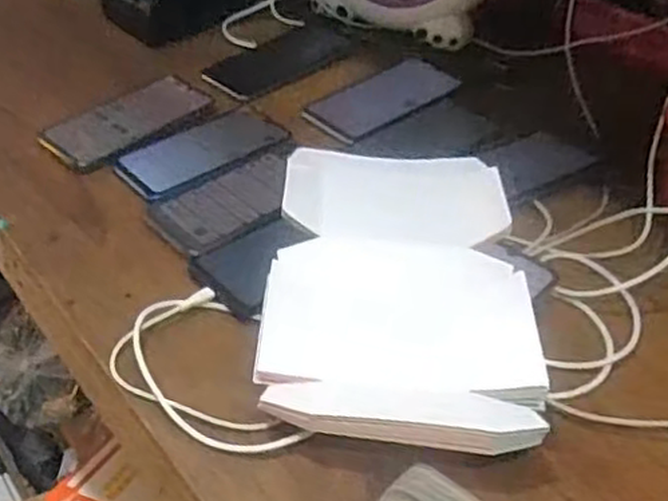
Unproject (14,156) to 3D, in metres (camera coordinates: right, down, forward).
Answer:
(-0.290, -0.087, 0.696)

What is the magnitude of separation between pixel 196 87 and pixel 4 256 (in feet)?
0.863

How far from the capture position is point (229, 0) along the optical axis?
918 millimetres

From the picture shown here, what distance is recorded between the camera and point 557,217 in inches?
27.00

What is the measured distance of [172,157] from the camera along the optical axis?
0.706 m

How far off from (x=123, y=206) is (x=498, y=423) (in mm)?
349

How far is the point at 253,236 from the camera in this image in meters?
0.634

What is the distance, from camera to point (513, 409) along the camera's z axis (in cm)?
50.5

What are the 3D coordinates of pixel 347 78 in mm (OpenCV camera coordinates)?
(10, -172, 828)

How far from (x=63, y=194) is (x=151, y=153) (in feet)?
0.294

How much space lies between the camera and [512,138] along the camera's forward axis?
770 mm

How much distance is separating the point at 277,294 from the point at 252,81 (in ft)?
1.033

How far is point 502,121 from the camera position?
2.594 feet

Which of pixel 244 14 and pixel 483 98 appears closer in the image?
pixel 483 98

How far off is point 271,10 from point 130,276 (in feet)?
1.477

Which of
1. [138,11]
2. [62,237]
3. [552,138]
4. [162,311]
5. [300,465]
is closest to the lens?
[300,465]

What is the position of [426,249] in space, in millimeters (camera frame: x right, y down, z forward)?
(65, 0, 608)

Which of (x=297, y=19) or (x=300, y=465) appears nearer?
(x=300, y=465)

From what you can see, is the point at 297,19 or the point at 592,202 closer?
the point at 592,202

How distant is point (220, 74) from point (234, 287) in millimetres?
297

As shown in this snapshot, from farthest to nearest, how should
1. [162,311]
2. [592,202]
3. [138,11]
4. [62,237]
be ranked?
[138,11], [592,202], [62,237], [162,311]

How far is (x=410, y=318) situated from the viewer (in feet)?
1.839

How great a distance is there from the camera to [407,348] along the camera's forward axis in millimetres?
542
